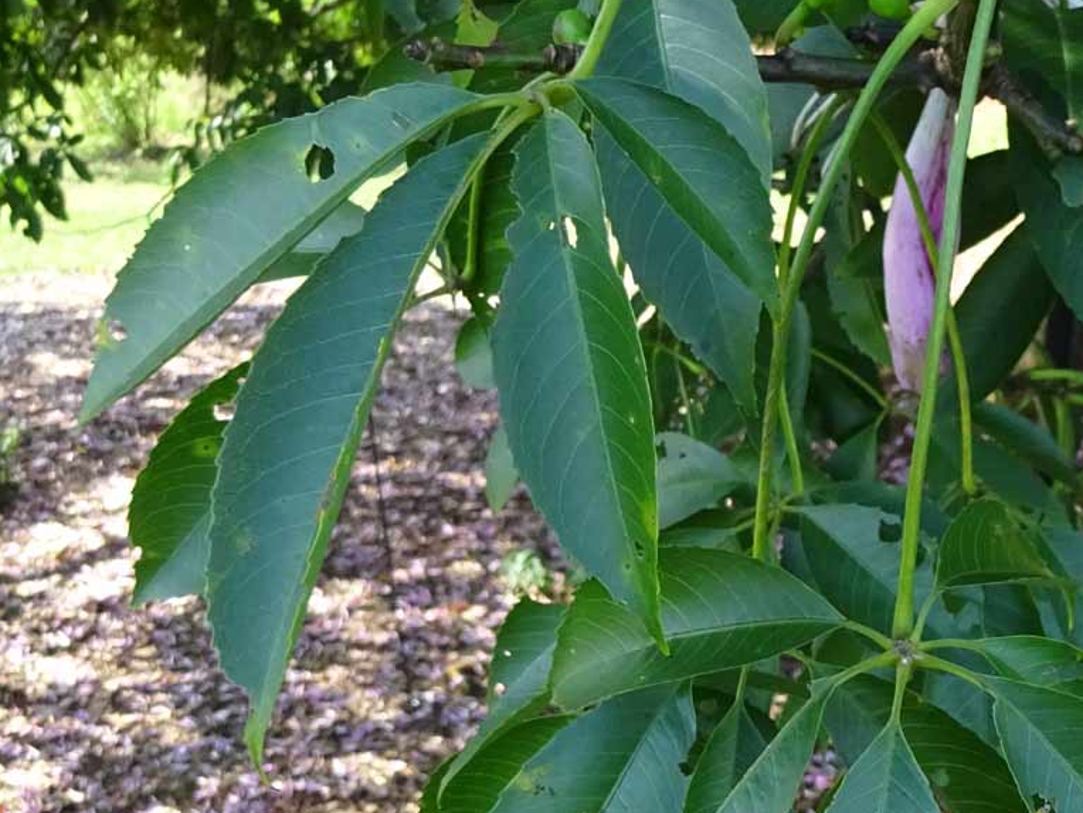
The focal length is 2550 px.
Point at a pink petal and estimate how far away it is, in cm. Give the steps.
Location: (909, 239)
Endpoints: (902, 386), (936, 90)
Apparent size = √((936 - 902)² + (386 - 90)²) = 298 px
Actual size ≈ 7.6 cm
Distance from the camera = focal length × actual size / apparent size = 2550 × 7.6 / 298 = 65.0 cm
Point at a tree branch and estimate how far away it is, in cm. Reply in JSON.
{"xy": [800, 74], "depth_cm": 61.0}
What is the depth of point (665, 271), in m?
0.543
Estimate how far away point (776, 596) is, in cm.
51.3
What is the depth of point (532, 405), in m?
0.467
